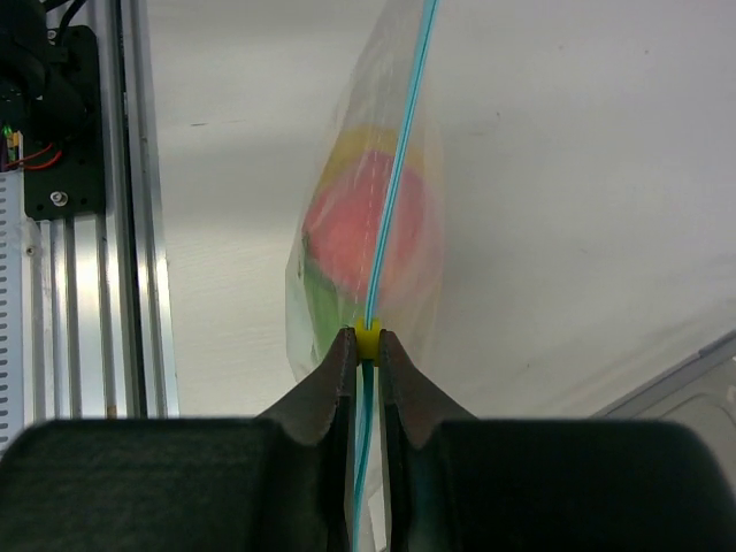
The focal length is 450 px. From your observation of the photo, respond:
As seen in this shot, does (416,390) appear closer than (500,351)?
Yes

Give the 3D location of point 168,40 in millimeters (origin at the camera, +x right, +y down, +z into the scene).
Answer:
(-211, -248, 461)

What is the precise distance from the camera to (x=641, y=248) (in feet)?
1.418

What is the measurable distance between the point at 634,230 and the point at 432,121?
224mm

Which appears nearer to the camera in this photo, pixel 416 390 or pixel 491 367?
pixel 416 390

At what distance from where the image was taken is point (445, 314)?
41.6cm

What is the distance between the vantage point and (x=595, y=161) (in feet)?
1.468

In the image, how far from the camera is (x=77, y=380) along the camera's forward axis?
1.300 feet

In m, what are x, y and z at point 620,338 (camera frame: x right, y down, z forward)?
(0.231, 0.054, 0.417)

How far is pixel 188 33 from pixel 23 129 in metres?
0.182

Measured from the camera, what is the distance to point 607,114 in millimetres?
457

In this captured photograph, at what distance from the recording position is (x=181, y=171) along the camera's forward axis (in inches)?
17.10

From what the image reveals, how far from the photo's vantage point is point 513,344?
41.2 centimetres

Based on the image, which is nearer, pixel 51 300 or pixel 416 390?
pixel 416 390

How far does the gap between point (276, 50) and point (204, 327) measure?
29.0 centimetres

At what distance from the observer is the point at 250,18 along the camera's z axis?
0.467 meters

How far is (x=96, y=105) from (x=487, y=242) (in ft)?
1.322
